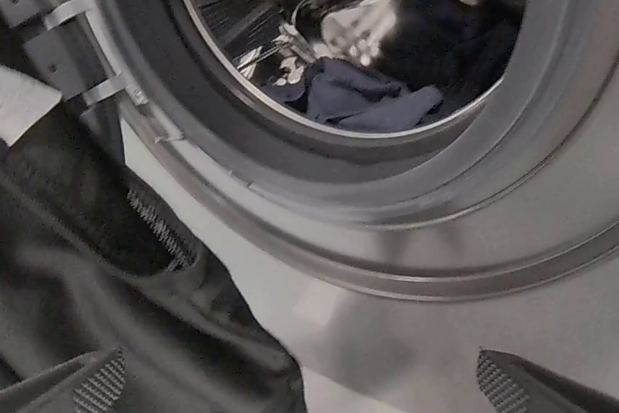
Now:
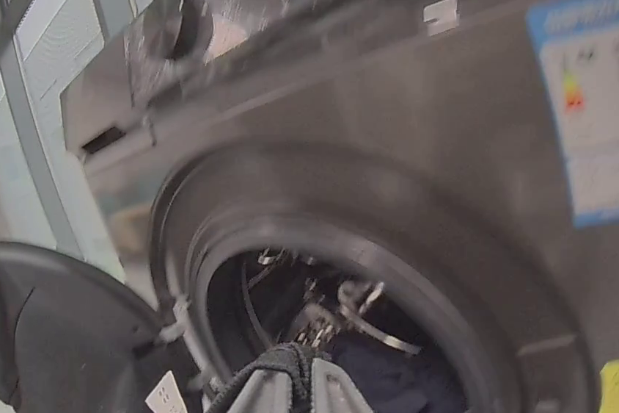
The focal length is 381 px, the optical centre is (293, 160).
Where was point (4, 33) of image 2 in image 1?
out of view
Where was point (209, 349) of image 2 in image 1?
[115, 20]
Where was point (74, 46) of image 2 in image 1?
out of view
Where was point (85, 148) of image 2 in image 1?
out of view
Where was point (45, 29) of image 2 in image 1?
out of view
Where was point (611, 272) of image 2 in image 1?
out of view
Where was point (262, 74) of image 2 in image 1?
out of view
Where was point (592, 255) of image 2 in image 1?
out of view
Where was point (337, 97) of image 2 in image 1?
out of view
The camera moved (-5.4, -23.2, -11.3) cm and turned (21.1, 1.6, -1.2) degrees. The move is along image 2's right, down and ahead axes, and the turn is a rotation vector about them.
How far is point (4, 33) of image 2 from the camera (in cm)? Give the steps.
In image 1: out of view, so can't triangulate
Depth by eye ≈ 232.1 cm
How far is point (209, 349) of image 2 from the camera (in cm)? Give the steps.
In image 1: (115, 20)
Lens distortion: too large to triangulate
Depth by eye ≈ 41.9 cm
